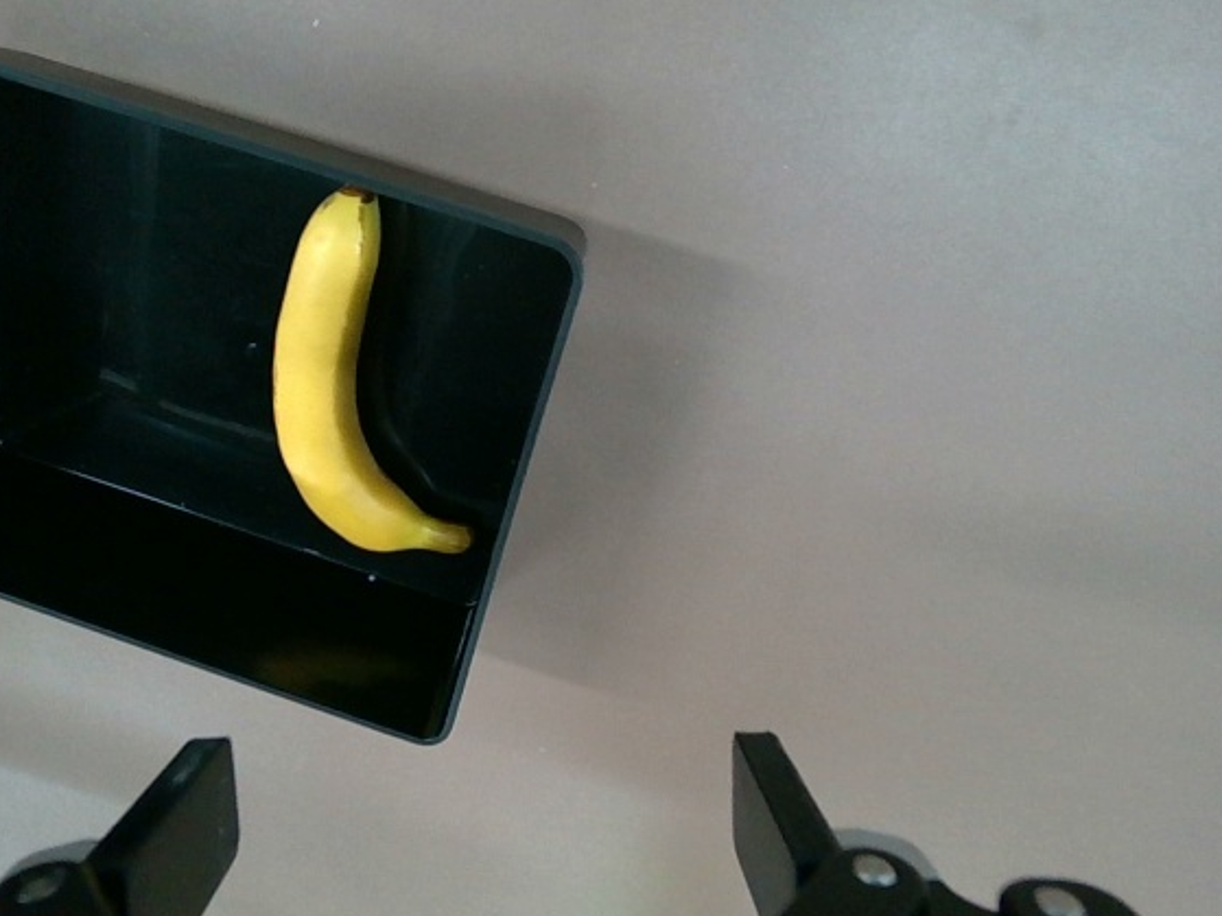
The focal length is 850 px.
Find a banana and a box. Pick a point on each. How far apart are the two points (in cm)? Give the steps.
Banana: pixel (329, 460), depth ≈ 41.4 cm
Box: pixel (66, 241), depth ≈ 43.5 cm
Offset across the image ≈ 18.2 cm
Depth offset = 43.5 - 41.4 = 2.1 cm
Total distance = √(offset across the image² + depth offset²) = √(18.2² + 2.1²) = 18.3 cm
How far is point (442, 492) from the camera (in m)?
0.456
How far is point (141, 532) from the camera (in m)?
0.462
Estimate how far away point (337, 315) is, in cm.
38.8
